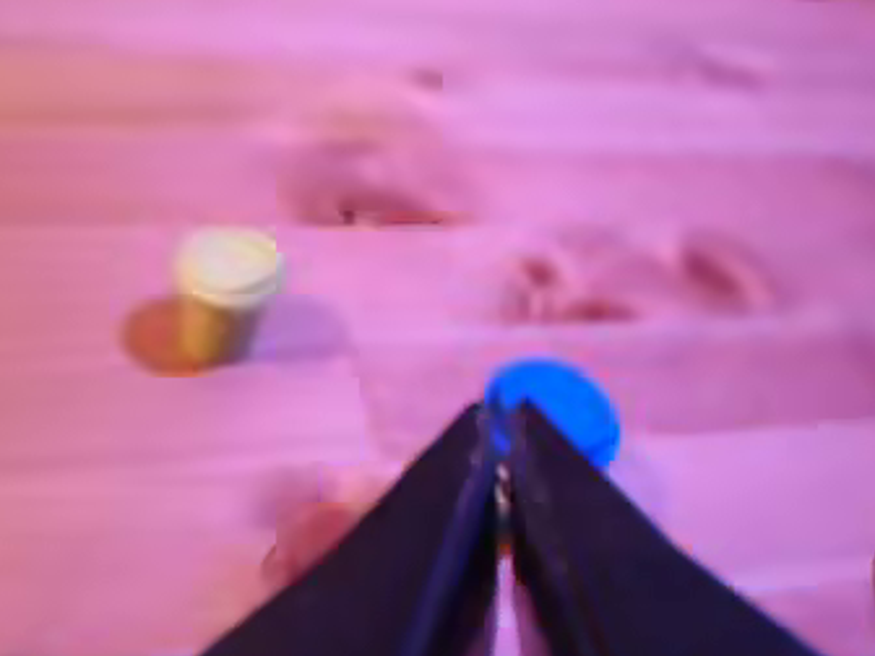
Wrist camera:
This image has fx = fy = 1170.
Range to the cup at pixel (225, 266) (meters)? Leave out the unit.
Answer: 0.323
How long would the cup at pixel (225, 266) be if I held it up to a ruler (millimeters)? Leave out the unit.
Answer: 39
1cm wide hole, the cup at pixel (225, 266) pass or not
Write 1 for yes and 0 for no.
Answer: 0
